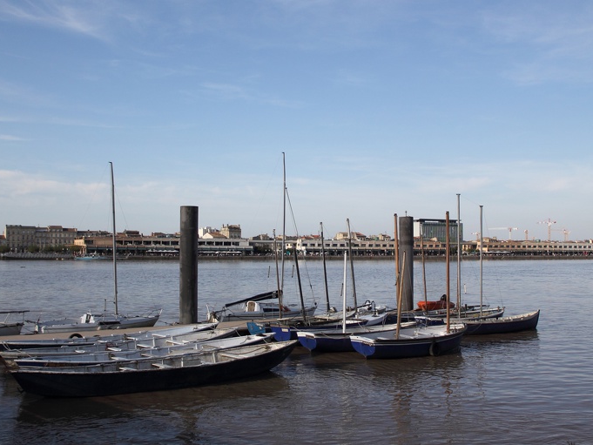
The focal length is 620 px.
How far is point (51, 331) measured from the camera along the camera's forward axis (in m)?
26.9

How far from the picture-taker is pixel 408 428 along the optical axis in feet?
52.7

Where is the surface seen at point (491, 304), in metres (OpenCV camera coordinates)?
(16.10, 6.77, 50.96)

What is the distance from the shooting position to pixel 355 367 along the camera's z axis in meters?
23.2

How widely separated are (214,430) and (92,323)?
586 inches

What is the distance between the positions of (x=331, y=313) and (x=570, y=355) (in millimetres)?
12021

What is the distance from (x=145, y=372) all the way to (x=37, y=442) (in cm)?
425

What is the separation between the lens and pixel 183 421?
1634cm

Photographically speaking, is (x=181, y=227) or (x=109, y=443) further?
(x=181, y=227)

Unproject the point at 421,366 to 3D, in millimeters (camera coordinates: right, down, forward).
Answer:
(4777, 5516, 23683)

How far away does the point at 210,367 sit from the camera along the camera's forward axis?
19.5 meters

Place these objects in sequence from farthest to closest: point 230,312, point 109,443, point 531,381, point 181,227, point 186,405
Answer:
point 230,312, point 181,227, point 531,381, point 186,405, point 109,443

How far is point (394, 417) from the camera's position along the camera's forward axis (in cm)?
1700

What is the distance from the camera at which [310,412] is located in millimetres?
17374

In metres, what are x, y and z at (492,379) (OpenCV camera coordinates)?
(6.89, 5.52, 21.71)

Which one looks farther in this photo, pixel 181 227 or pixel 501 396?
pixel 181 227

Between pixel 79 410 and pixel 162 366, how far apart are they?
2.99 m

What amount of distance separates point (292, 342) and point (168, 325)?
980cm

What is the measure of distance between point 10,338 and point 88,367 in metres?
7.96

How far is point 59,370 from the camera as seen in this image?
57.7 feet

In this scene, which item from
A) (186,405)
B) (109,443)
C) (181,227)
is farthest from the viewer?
(181,227)

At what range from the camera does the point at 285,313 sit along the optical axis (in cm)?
3347
